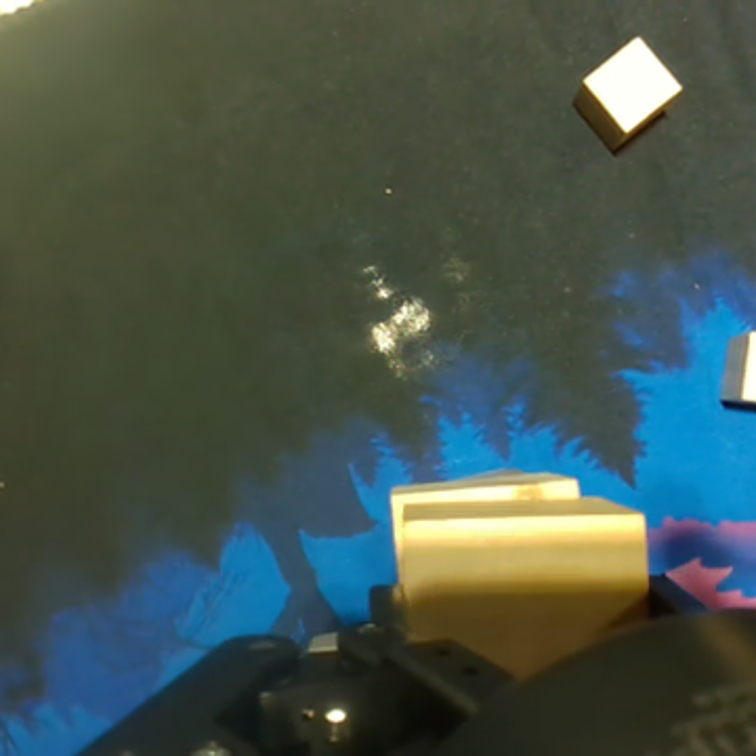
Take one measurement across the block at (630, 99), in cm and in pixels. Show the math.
Real size ≈ 3.1 cm
Edge pixels: (603, 65), (648, 121)
Size in pixels = √((648 - 603)² + (121 - 65)²) = 72 px
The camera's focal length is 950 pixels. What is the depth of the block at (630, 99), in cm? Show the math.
Depth = focal length · real size / size in pixels = 950 · 3.1 / 72 = 40.9 cm
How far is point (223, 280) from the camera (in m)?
0.444
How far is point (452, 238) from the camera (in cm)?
44.1
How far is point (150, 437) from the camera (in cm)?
44.3
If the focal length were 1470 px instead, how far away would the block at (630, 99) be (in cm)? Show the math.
Depth = focal length · real size / size in pixels = 1470 · 3.1 / 72 = 63.3 cm
